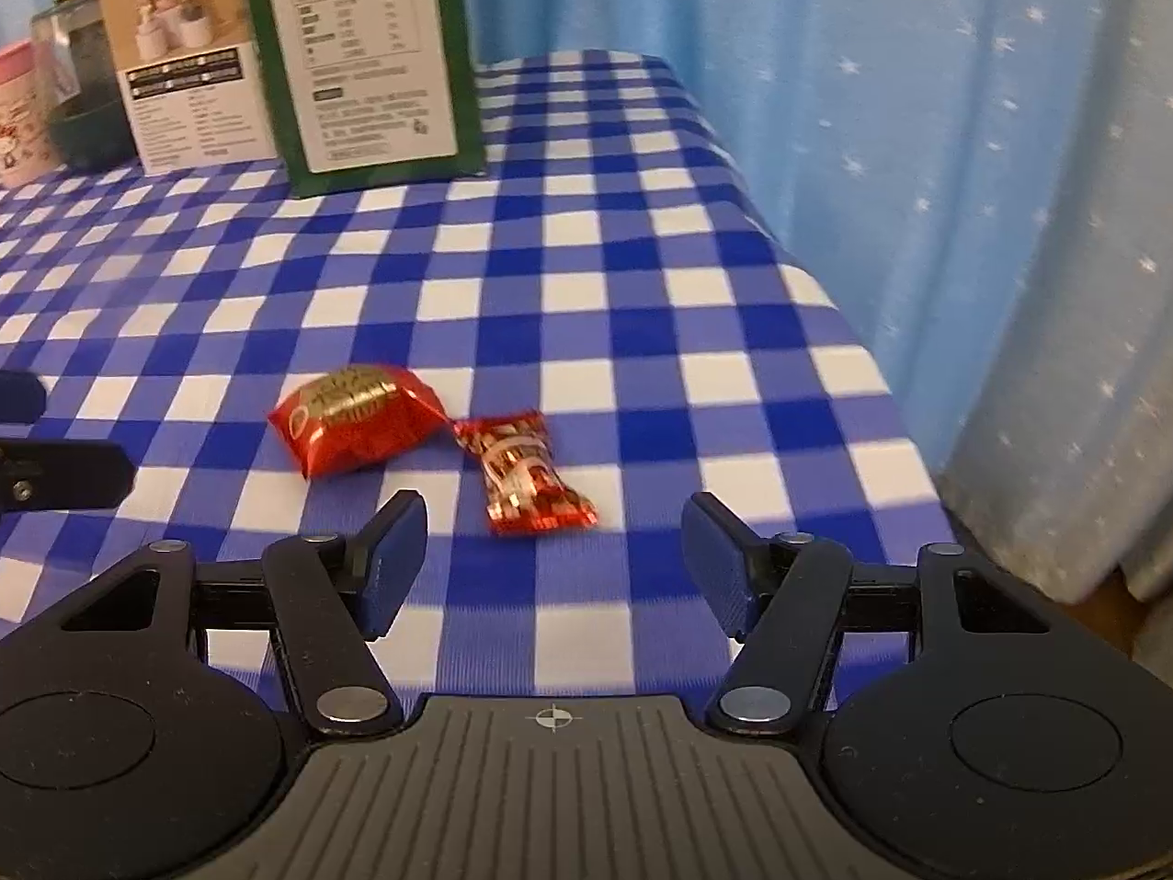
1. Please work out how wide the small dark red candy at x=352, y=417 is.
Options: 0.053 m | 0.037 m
0.037 m
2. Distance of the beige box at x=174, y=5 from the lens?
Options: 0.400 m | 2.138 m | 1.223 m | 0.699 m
0.400 m
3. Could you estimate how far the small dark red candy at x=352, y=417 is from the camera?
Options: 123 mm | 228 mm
228 mm
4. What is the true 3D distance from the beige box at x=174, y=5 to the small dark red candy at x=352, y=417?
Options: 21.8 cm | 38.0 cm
38.0 cm
